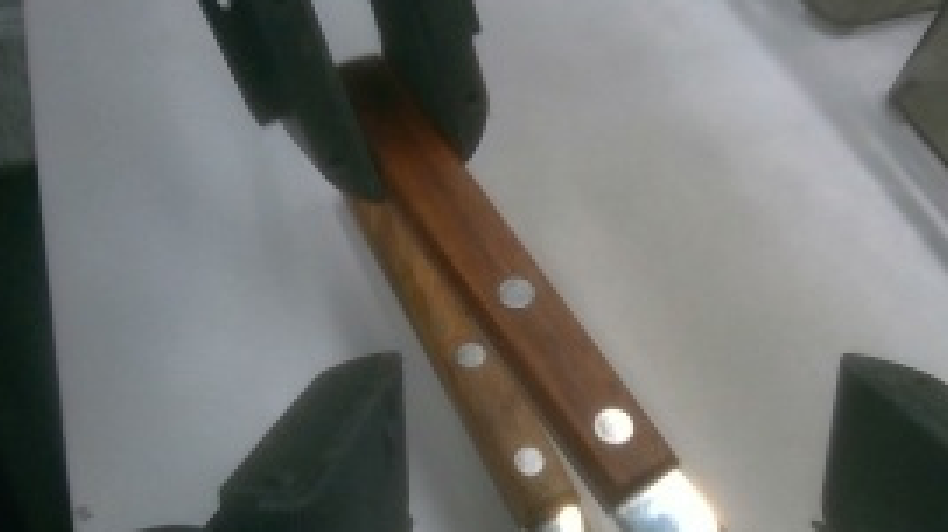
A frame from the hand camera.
the handle at (617,449) camera range:
9.3 cm
the handle at (617,449) width, estimated:
1.2 cm
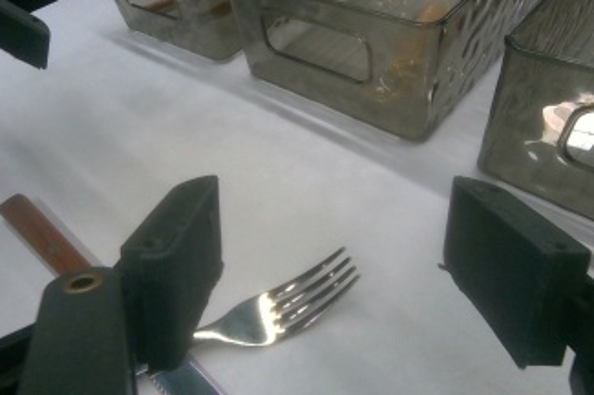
the fork at (280,311) camera range:
18.0 cm
the fork at (280,311) width, estimated:
2.3 cm
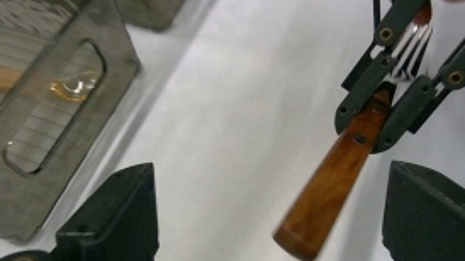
the knife handle at (301,234) camera range:
12.5 cm
the knife handle at (301,234) width, estimated:
1.4 cm
